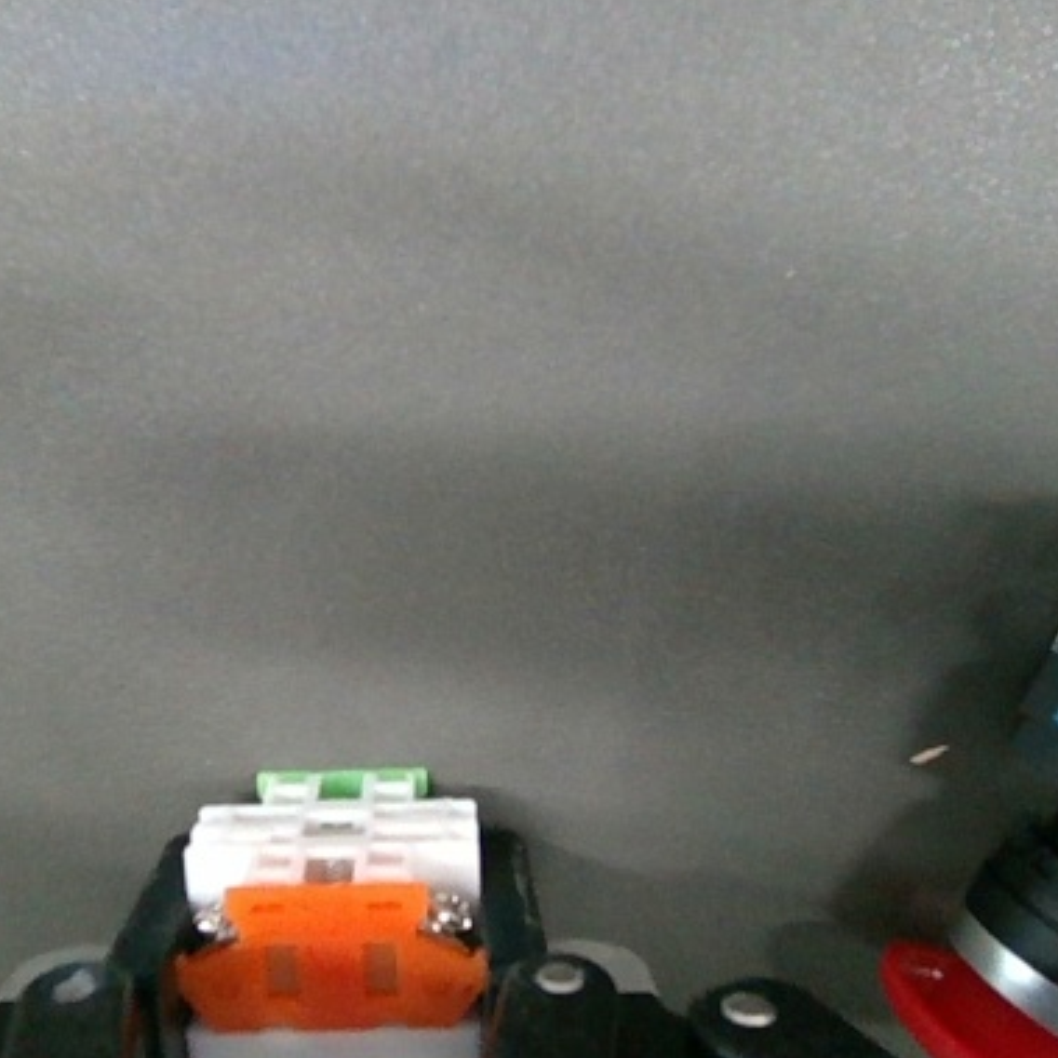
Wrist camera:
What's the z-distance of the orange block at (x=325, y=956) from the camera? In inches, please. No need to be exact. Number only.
5
